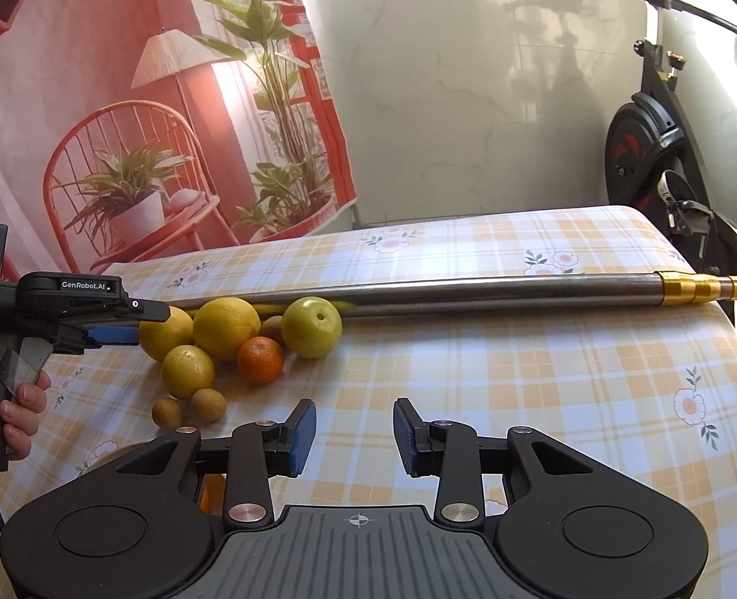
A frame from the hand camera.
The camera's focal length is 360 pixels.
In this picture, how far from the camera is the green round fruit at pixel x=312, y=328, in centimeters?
26 cm
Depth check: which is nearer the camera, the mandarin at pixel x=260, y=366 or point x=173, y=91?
the mandarin at pixel x=260, y=366
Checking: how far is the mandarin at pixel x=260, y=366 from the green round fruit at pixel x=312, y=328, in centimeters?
5 cm
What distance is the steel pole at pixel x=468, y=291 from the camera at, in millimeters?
273 mm
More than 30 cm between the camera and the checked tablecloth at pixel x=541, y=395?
nope
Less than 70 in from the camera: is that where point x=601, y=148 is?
yep
